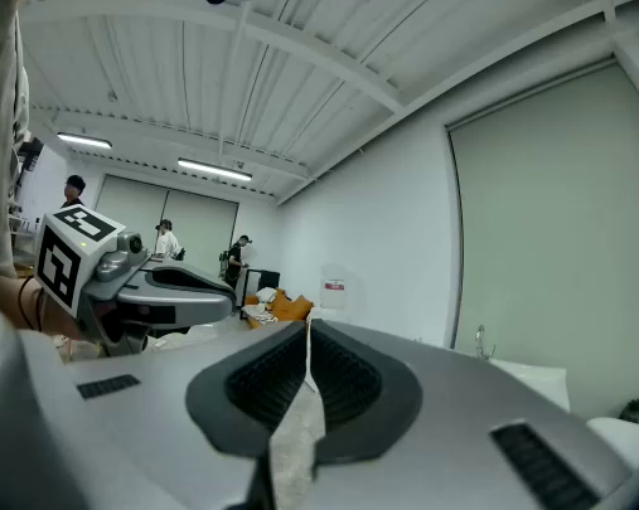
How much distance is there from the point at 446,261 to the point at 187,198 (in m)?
4.937

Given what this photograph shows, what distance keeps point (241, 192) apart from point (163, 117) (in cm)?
258.3

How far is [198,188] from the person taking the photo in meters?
3.793

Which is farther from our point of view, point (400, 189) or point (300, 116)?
point (300, 116)

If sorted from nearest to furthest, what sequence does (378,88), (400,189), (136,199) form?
(378,88)
(400,189)
(136,199)

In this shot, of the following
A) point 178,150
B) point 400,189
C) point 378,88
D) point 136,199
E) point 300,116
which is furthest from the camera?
point 136,199

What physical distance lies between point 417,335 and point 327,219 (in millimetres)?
1854

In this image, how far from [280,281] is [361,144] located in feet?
10.043

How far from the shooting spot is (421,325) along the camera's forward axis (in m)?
1.268

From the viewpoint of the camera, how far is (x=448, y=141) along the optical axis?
1.267 metres

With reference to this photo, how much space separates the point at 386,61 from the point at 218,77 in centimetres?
155.3

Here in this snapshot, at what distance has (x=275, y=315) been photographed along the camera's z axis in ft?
9.856

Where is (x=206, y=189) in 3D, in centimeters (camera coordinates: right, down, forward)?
(-268.7, -150.0, 387.3)

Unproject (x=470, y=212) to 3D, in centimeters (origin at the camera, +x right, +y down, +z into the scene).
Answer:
(110.5, -27.7, 116.9)

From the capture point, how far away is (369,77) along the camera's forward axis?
111.2 centimetres

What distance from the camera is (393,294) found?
1526 millimetres

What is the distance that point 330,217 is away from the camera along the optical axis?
2.567 meters

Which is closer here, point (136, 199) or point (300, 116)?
point (300, 116)

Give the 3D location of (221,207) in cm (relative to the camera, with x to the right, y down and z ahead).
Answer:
(-236.9, -111.4, 412.9)

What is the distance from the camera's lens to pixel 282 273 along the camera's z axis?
3940mm

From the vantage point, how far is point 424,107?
4.331 feet

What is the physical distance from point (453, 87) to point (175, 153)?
4128 millimetres

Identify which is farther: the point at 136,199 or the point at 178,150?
the point at 136,199
